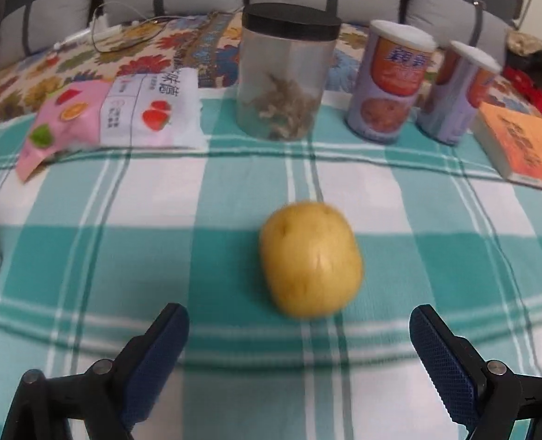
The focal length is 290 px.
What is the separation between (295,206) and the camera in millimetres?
148

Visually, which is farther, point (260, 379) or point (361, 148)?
point (361, 148)

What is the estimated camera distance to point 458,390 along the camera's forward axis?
6.0 cm

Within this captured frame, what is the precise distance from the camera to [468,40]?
77.3 centimetres

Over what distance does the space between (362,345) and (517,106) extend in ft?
3.28

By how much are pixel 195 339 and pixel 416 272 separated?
161 millimetres

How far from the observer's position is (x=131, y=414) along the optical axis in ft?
0.20

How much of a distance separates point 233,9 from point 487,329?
1081mm

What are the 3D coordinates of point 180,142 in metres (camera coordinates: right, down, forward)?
(-0.084, -0.071, 0.249)

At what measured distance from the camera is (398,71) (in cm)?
21.3

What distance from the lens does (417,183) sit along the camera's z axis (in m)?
0.25

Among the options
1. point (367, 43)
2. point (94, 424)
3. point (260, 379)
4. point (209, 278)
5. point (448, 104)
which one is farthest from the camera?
point (448, 104)

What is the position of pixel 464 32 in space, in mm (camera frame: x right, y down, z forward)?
(733, -755, 757)

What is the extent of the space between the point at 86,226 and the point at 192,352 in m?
0.14

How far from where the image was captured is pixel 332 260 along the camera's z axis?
13.3cm

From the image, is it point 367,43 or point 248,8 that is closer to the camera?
point 248,8

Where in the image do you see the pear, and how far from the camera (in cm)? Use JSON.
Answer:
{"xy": [312, 260], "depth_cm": 13.2}

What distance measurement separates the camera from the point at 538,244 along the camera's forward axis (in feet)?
0.69
